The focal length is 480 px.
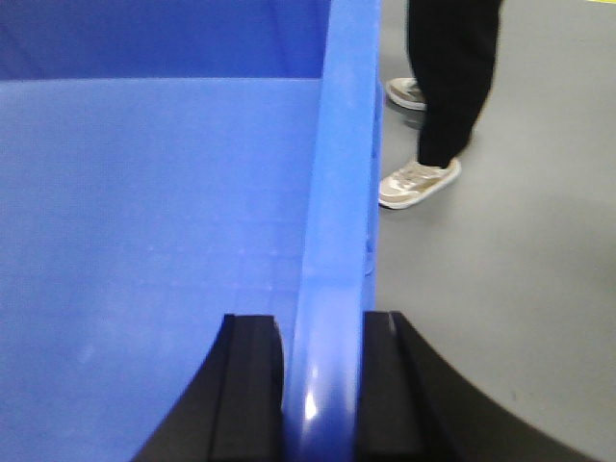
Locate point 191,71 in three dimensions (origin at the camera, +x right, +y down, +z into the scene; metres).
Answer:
(-0.083, -0.101, 0.339)

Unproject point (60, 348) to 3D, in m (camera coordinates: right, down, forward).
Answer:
(-0.149, 0.080, 0.288)

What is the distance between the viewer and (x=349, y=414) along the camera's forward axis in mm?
97

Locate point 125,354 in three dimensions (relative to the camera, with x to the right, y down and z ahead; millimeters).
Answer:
(-101, 77, 265)

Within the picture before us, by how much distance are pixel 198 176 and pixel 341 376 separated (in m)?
0.223

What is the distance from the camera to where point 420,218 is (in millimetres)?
1060

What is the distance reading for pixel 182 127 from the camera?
318 millimetres

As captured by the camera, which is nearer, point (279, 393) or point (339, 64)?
point (279, 393)

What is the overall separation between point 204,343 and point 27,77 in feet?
0.854

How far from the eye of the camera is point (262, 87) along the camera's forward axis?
34.5 cm

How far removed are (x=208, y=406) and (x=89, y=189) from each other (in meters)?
0.287

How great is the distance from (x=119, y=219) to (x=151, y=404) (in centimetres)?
11.4

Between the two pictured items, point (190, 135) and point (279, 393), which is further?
point (190, 135)

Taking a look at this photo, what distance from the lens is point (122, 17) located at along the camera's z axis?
33.4 centimetres

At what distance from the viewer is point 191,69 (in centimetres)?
33.5

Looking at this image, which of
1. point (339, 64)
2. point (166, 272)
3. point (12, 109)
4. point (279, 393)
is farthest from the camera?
point (12, 109)

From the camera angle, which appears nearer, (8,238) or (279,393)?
(279,393)

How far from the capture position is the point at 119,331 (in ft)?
0.901

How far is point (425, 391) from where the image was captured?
0.081 m

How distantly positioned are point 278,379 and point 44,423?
23.7cm

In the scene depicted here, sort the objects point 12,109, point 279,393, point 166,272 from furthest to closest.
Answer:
point 12,109, point 166,272, point 279,393

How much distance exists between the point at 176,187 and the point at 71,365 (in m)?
0.119

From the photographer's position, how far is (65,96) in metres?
0.364
